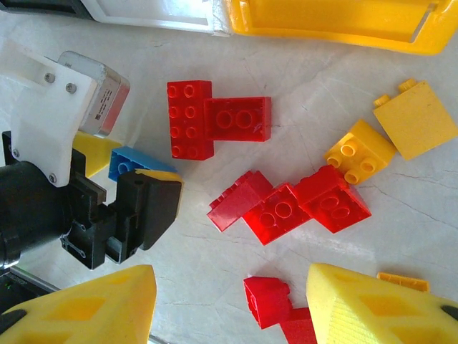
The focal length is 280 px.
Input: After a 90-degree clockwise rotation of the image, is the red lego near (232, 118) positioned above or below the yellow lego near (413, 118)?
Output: above
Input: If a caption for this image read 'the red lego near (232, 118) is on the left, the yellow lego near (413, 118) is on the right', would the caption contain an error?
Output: no
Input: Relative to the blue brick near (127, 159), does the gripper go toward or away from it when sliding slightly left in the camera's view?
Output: toward
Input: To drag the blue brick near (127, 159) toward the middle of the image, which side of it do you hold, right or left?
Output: right
